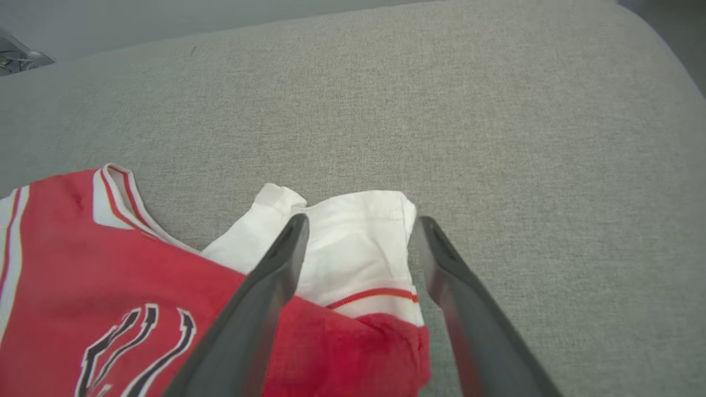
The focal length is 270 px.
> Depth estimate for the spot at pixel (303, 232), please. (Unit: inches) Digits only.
3.9
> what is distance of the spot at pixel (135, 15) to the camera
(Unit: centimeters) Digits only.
49.4
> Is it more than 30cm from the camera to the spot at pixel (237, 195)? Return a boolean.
False
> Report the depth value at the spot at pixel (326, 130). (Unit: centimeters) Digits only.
20.6
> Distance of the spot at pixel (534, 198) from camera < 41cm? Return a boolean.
True
